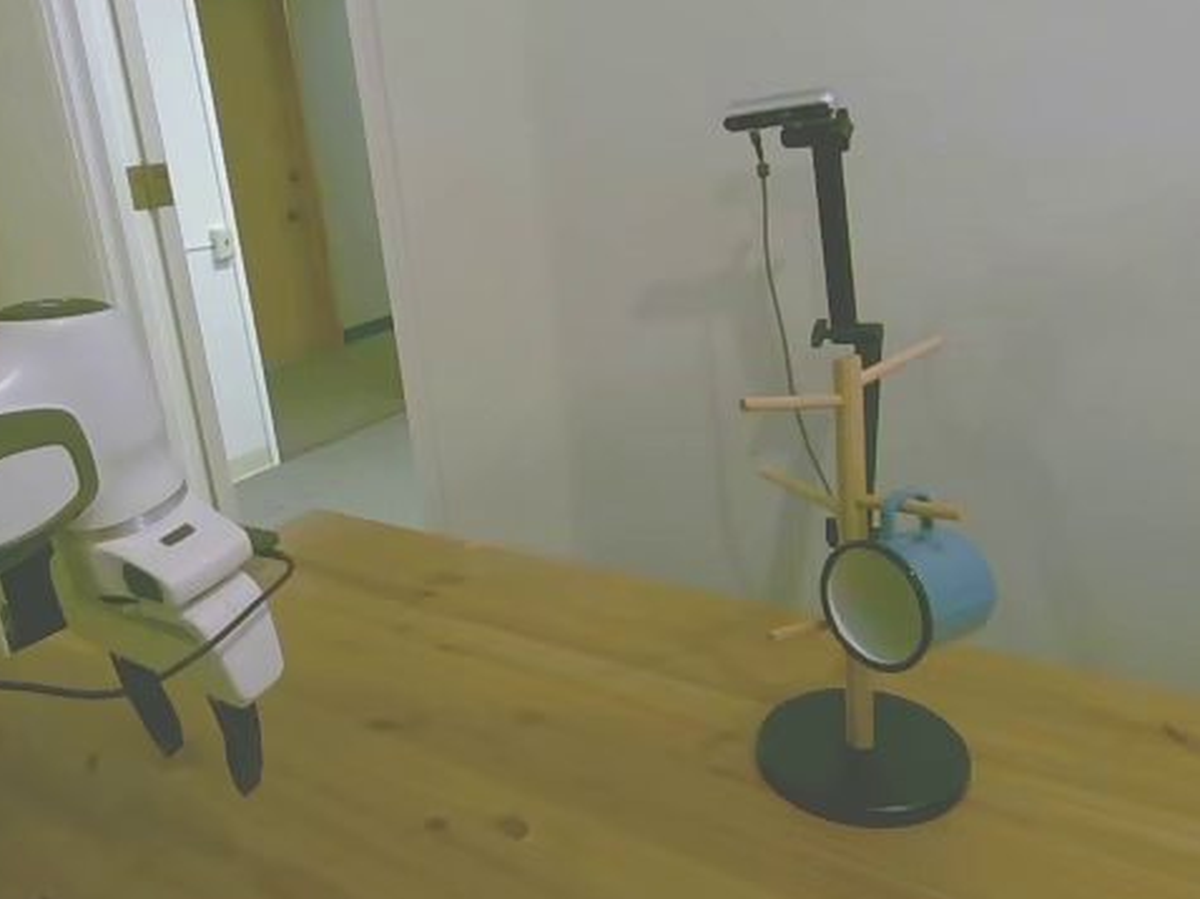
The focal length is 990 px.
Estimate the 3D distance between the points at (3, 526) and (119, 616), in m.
0.163
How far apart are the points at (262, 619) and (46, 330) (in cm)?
21.4
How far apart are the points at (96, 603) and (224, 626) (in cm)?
14.0
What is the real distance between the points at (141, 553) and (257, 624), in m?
0.082
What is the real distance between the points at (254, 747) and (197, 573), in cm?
16.4
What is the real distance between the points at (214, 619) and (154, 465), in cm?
10.1
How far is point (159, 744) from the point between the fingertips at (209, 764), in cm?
4.3
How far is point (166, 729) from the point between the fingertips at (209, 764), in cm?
4.4
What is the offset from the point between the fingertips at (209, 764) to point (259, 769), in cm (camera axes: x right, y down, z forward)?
4.2, -0.6, -2.6
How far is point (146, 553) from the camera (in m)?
0.592
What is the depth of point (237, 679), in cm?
59.7
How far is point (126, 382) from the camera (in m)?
0.585
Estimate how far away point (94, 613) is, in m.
0.687
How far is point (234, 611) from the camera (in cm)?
59.8
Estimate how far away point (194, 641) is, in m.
0.613
